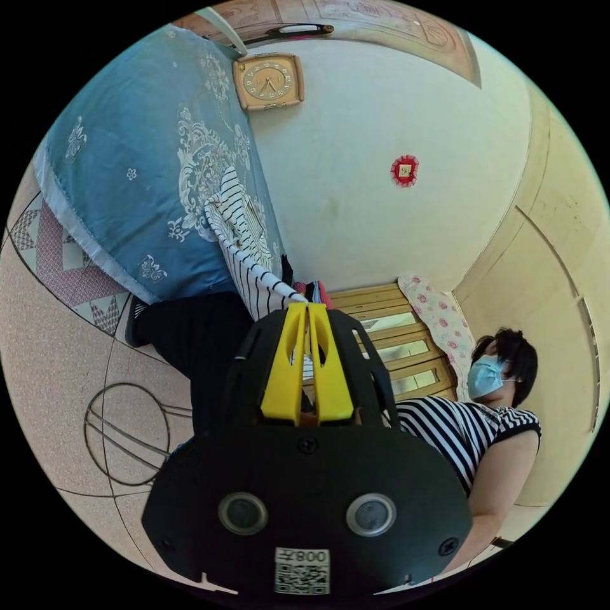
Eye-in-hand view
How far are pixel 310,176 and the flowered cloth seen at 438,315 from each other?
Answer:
2.19m
